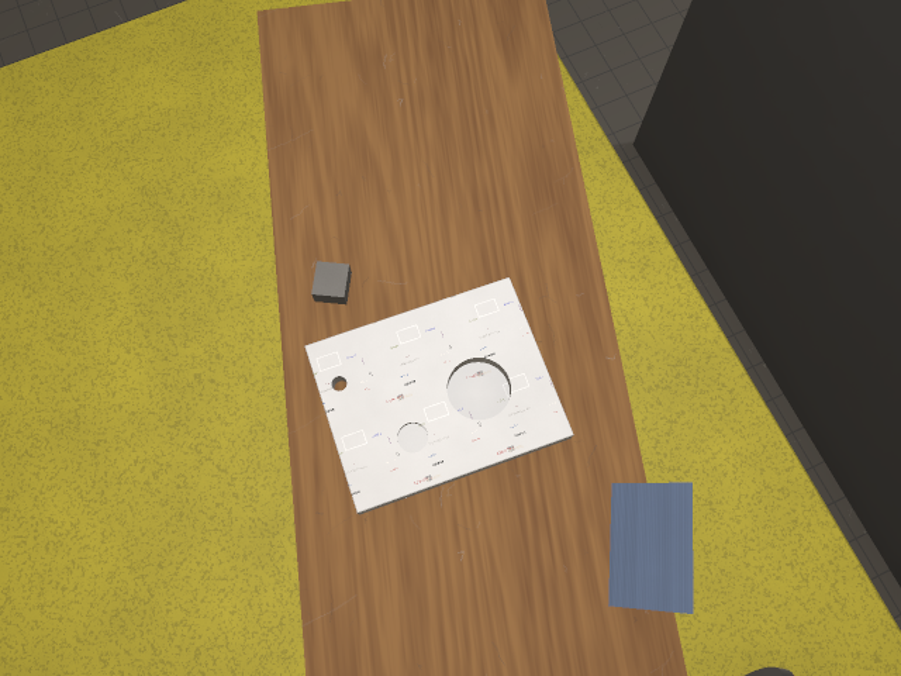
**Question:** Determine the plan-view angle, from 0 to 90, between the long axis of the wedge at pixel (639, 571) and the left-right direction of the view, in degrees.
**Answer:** 85

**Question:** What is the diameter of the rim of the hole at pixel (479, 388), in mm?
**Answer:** 41

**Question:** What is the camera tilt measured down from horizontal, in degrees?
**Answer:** 72

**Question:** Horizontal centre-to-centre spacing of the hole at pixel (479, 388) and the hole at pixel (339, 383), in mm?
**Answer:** 91

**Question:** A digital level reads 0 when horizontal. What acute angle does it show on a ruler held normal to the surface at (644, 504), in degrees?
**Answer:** 53

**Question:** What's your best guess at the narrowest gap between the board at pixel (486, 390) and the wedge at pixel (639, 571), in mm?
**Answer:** 38

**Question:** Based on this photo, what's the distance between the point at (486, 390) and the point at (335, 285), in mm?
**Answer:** 123

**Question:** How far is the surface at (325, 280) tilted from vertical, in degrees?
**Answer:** 90

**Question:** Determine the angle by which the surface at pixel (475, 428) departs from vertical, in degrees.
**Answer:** 90

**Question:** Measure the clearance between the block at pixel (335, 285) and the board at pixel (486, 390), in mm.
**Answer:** 23

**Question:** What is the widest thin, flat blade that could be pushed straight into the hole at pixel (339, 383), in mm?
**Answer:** 10

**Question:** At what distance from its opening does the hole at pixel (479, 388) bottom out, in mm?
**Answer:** 11

